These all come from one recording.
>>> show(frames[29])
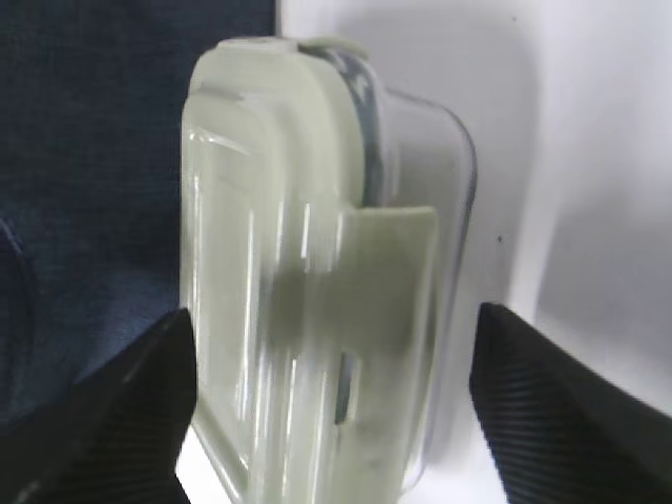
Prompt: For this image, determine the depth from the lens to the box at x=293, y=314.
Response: Looks like 4.8 inches.

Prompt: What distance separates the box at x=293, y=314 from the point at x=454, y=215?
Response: Around 2.4 inches.

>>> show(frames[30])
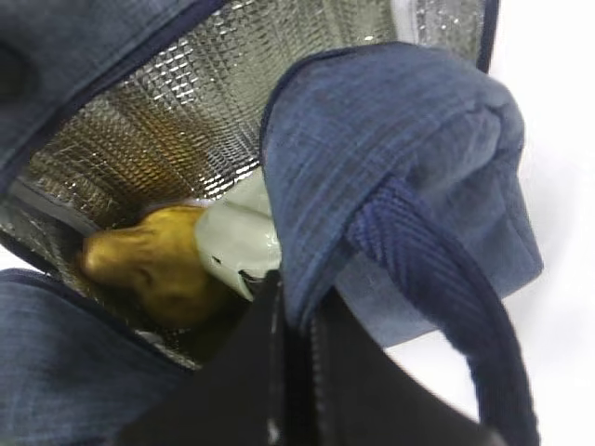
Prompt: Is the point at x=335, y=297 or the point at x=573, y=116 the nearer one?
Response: Should be the point at x=335, y=297.

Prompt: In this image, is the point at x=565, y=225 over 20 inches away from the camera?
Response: no

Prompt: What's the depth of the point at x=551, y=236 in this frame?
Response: About 11.1 inches from the camera.

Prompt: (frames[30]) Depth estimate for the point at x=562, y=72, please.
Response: 12.4 inches.

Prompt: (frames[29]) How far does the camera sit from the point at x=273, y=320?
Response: It's about 4.9 inches away.

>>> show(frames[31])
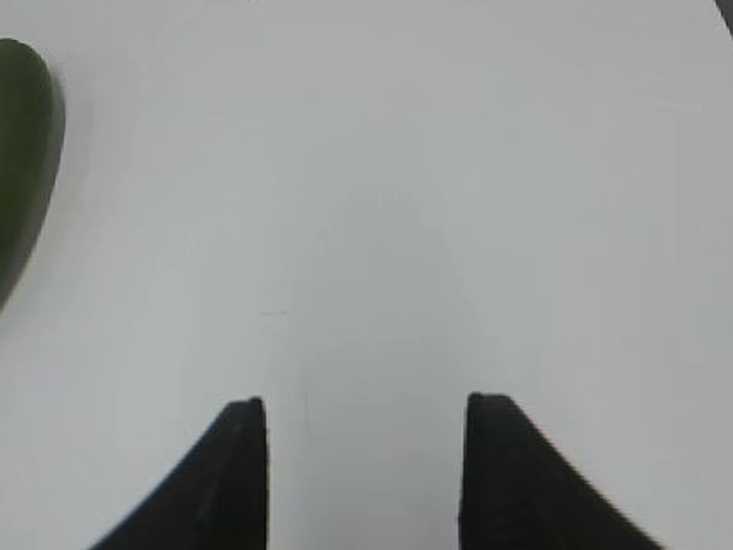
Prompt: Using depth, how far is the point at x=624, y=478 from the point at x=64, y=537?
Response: Just about 8.5 inches.

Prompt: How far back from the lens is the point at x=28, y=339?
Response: Roughly 14.6 inches from the viewpoint.

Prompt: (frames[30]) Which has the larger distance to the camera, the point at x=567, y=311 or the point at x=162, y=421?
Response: The point at x=567, y=311 is further.

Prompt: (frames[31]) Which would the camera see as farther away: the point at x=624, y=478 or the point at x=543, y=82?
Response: The point at x=543, y=82 lies farther out.

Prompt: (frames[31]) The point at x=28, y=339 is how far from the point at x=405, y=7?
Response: Roughly 11.1 inches in a straight line.

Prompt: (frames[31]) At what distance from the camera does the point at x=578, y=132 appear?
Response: 17.4 inches.

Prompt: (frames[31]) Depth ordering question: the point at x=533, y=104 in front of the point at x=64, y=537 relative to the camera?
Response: no

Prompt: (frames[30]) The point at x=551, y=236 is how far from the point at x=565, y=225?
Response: Around 0.4 inches.

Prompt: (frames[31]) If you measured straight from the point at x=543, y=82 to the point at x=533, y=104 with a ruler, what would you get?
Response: I'd say 0.8 inches.

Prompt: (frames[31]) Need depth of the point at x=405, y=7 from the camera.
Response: 19.7 inches or so.

